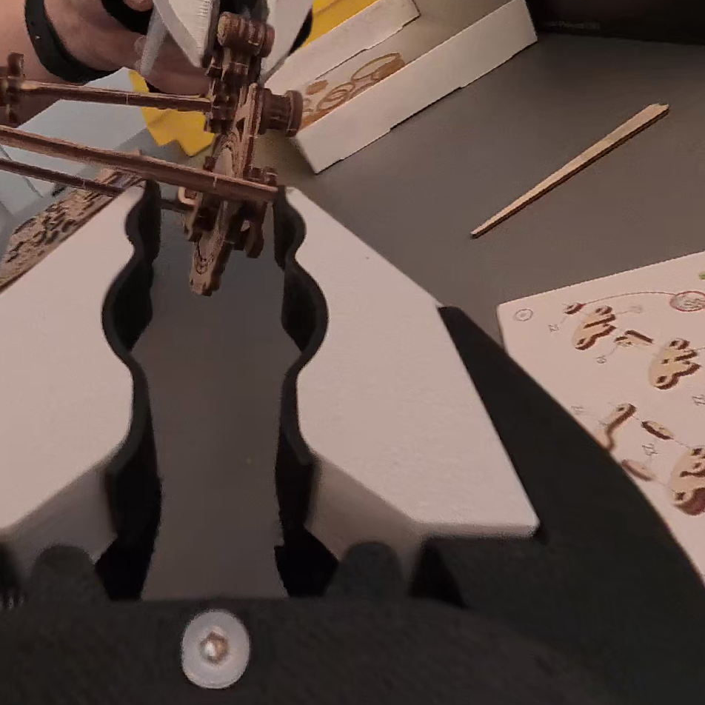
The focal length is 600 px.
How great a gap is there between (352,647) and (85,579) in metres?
0.026

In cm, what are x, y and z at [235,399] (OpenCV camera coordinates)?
(-5.5, 2.0, 27.3)

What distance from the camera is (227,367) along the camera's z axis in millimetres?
292

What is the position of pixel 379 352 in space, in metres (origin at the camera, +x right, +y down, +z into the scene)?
(0.003, -0.001, 0.089)

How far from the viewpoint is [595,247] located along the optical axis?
0.825 feet

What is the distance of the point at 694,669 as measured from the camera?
0.066 meters

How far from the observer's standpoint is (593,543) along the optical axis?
0.241 feet

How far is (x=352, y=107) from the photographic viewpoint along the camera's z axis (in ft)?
1.227

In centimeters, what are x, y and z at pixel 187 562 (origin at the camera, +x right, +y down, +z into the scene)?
(-6.2, 7.4, 22.5)

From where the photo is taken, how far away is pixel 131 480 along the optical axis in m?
0.073

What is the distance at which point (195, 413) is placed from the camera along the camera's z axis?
10.96 inches

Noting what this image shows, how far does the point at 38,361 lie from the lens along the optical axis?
0.256 ft

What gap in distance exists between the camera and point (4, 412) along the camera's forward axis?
0.071 m
